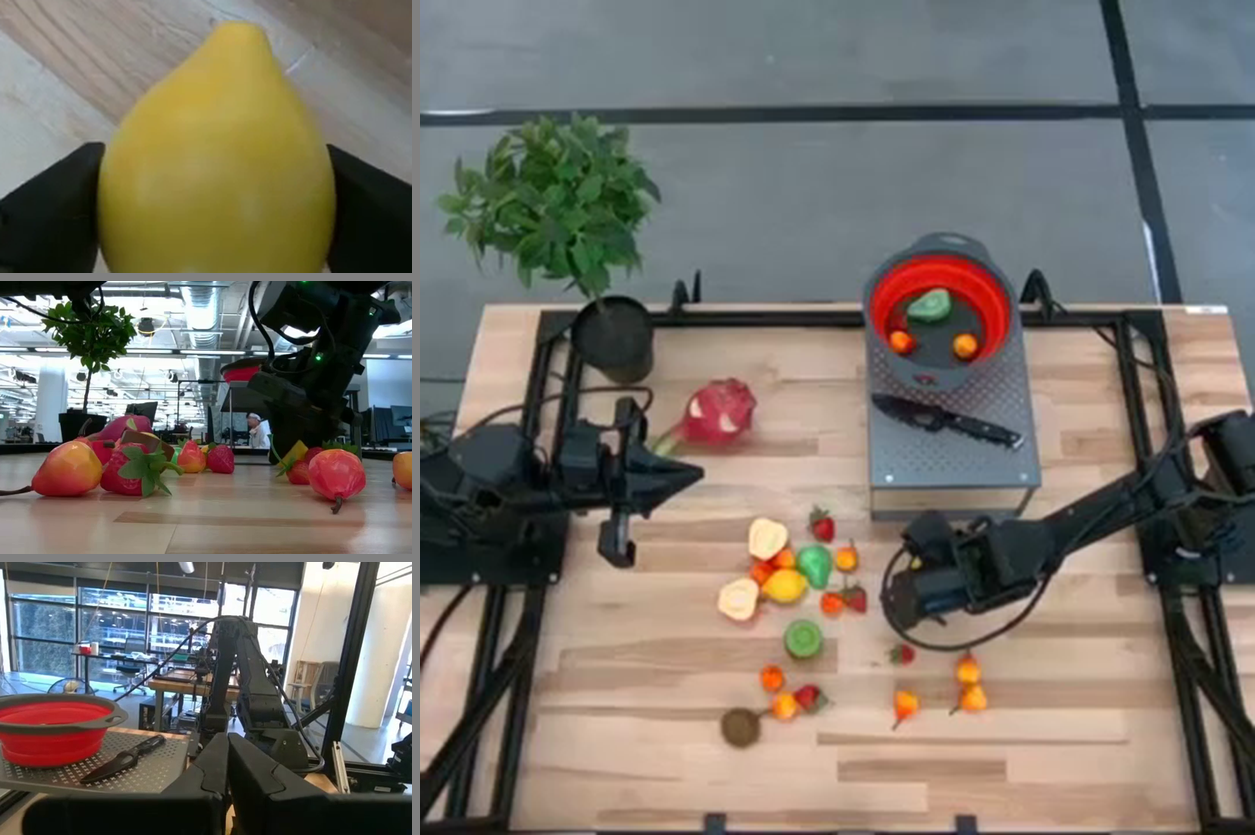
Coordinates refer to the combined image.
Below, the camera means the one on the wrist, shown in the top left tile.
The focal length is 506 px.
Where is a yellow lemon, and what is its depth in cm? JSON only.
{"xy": [215, 186], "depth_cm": 8.0}
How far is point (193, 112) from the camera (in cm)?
8.7
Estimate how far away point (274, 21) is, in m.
0.120
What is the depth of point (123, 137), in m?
0.091
